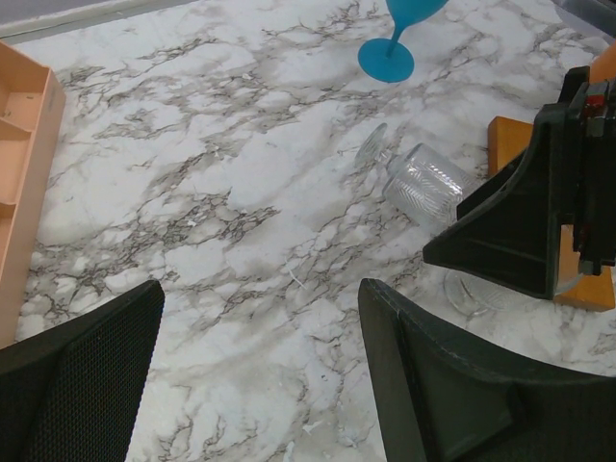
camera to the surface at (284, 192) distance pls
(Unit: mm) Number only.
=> 450
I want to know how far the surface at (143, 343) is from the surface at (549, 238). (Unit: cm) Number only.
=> 19.8
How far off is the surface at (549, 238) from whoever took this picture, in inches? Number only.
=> 8.6
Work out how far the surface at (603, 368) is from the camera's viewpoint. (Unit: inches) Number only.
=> 16.8
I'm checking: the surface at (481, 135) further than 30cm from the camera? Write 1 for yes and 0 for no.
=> 1
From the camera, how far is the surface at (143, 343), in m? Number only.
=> 0.124
